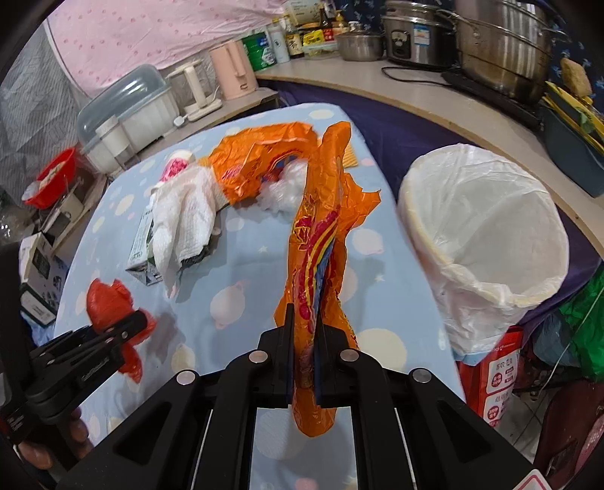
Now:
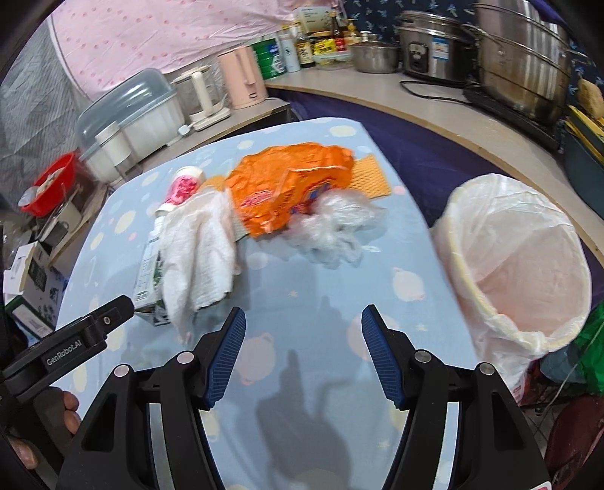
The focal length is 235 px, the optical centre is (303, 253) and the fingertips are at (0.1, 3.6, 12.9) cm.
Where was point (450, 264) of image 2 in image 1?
[408, 221]
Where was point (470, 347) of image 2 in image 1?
[432, 302]
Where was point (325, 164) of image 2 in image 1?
[288, 137]
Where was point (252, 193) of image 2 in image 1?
[231, 167]
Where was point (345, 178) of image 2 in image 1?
[310, 150]
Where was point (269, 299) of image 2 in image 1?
[242, 254]
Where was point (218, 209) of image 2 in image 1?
[201, 181]
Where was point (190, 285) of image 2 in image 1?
[175, 240]
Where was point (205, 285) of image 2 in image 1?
[187, 241]
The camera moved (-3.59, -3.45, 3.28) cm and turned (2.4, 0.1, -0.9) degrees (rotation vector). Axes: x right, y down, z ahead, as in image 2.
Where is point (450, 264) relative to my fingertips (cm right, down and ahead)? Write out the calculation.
In image 1: (408, 221)
Lens distortion: too large to triangulate
Depth by eye: about 20.5 cm
Right of the camera: about 15.0 cm
Down from the camera: about 1.1 cm
Offset = (right, down, depth) - fingertips = (15.0, 1.1, 20.5) - (0.1, 3.6, 12.9) = (14.9, -2.5, 7.6) cm
Between the fingers? no
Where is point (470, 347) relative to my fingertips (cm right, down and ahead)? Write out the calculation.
In image 1: (432, 302)
Lens distortion: too large to triangulate
Depth by eye: about 17.1 cm
Right of the camera: about 16.1 cm
Down from the camera: about 9.1 cm
Offset = (right, down, depth) - fingertips = (16.1, 9.1, 17.1) - (0.1, 3.6, 12.9) = (16.0, 5.5, 4.2) cm
Between the fingers? no
